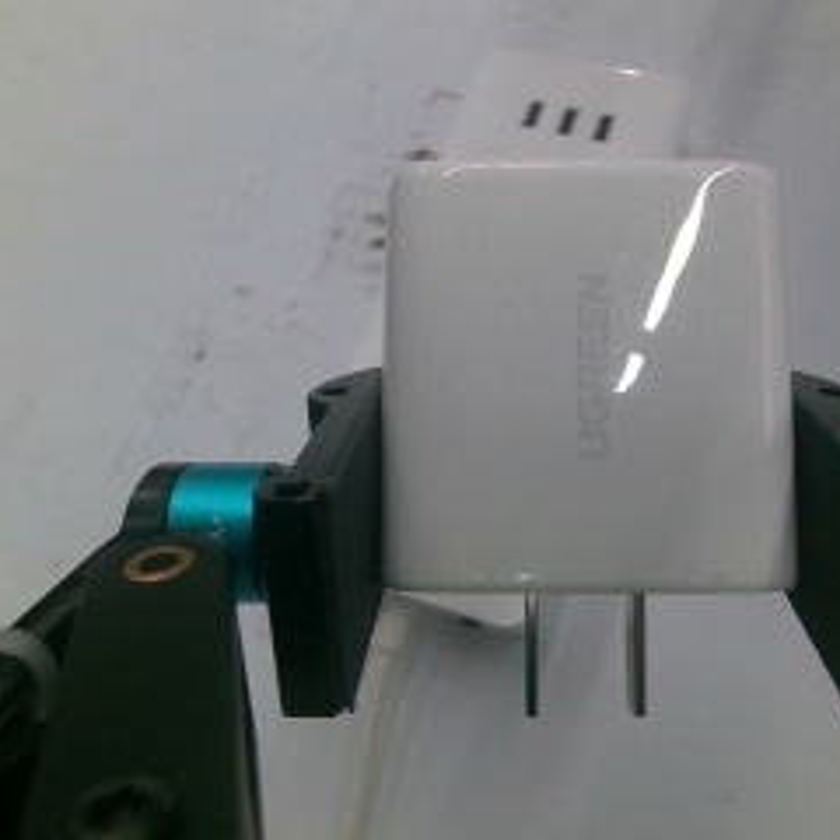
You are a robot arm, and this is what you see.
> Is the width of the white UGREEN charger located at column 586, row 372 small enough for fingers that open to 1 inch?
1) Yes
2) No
2)
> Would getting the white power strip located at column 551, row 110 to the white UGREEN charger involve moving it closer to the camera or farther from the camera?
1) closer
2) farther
1)
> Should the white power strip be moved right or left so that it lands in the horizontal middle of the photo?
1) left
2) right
1)
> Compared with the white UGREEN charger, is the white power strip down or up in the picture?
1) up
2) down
1)
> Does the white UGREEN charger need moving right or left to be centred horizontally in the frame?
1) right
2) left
2)
